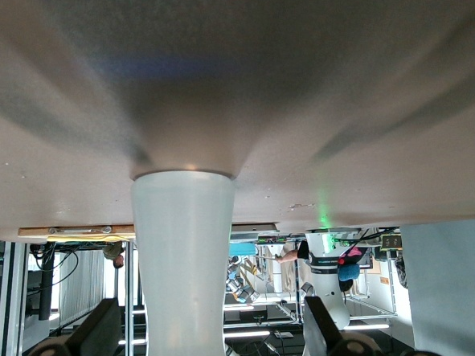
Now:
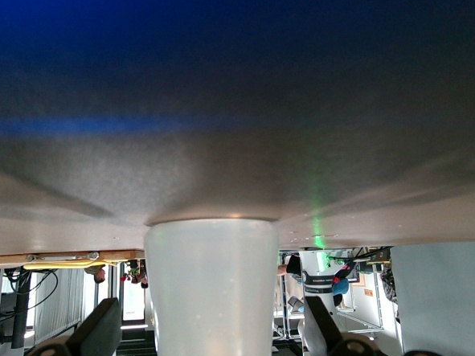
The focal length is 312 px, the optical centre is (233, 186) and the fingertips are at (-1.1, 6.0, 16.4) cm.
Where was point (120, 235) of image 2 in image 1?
[121, 198]
